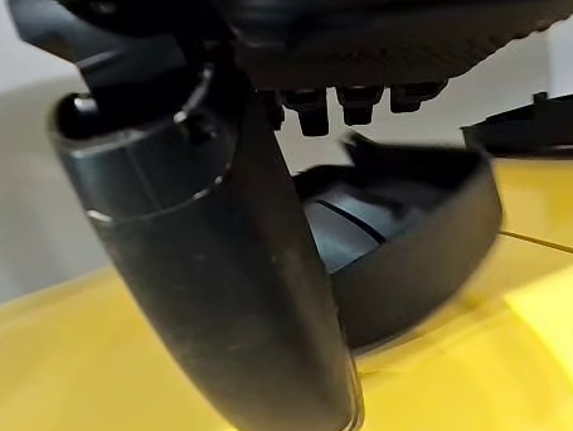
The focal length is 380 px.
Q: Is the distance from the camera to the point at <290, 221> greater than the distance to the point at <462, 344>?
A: no
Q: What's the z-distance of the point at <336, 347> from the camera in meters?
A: The z-distance from the camera to the point at <336, 347> is 0.077 m.
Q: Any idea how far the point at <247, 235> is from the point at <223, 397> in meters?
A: The distance separating the point at <247, 235> and the point at <223, 397> is roughly 0.033 m.
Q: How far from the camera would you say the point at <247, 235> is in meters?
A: The z-distance from the camera to the point at <247, 235> is 0.059 m.
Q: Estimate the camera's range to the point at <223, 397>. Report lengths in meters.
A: In this image, the depth of the point at <223, 397> is roughly 0.071 m.
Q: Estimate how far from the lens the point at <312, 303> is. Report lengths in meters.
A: The camera sees the point at <312, 303> at a depth of 0.070 m.
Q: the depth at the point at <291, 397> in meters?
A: The distance between the lens and the point at <291, 397> is 0.071 m.
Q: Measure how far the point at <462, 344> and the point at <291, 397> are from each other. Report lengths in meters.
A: distance from the point at <462, 344> to the point at <291, 397> is roughly 0.096 m
